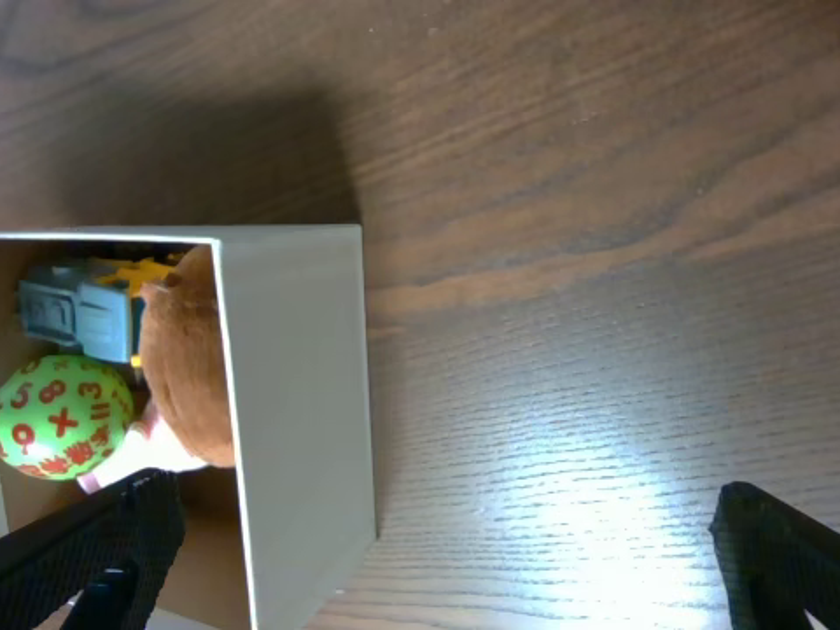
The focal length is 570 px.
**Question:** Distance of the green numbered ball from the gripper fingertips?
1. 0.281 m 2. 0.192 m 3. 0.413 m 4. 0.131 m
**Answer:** 1

